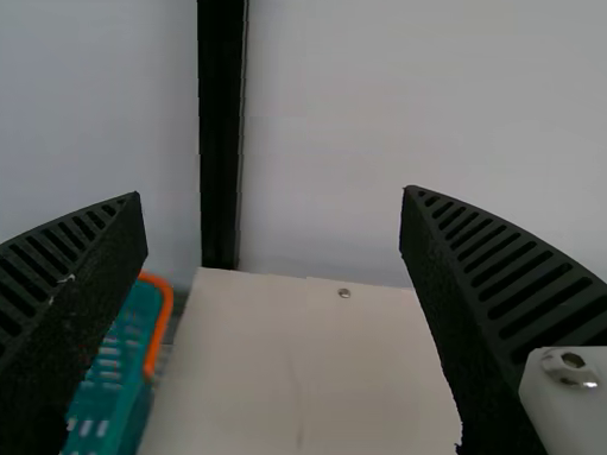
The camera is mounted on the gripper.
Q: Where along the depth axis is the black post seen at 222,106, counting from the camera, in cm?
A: ~44.7 cm
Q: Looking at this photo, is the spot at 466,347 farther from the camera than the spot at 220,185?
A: no
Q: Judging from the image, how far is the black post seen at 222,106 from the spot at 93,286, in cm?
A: ~36.8 cm
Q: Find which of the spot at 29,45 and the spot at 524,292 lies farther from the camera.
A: the spot at 29,45
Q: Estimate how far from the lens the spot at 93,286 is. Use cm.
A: ~10.5 cm
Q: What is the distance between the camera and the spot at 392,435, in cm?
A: ~42.2 cm
